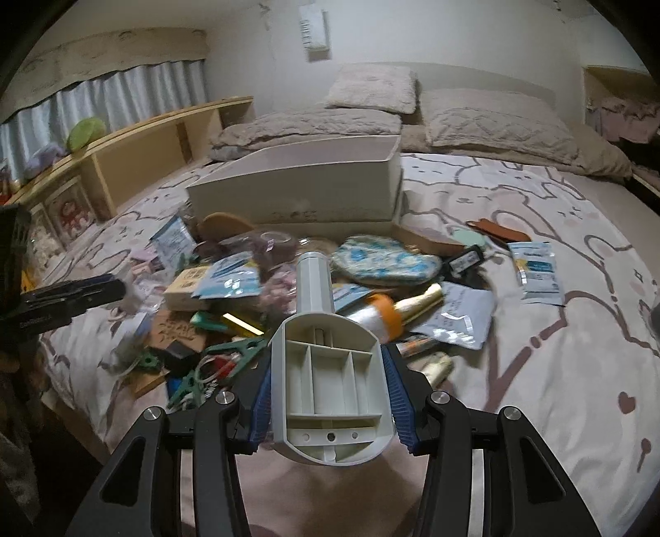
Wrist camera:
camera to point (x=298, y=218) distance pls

roughly 12.2 in

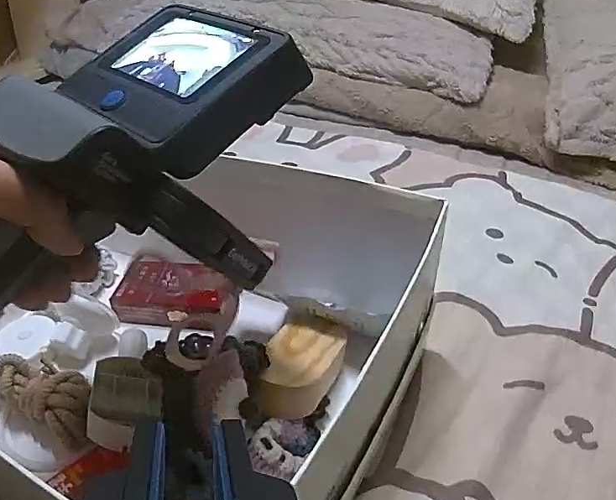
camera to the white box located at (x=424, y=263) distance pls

roughly 10.2 in

